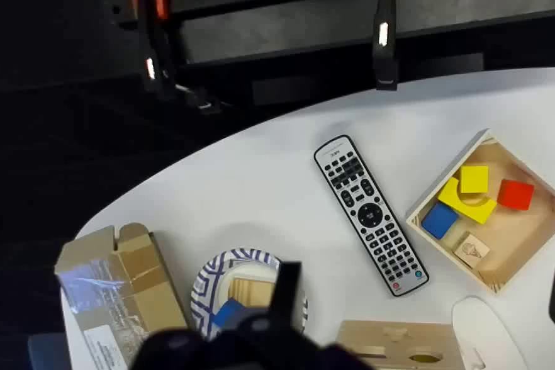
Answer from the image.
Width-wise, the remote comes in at 0.050 m.
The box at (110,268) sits 0.550 m from the camera.
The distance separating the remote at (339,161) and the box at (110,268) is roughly 0.301 m.
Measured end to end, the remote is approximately 0.209 m.
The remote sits 0.556 m from the camera.
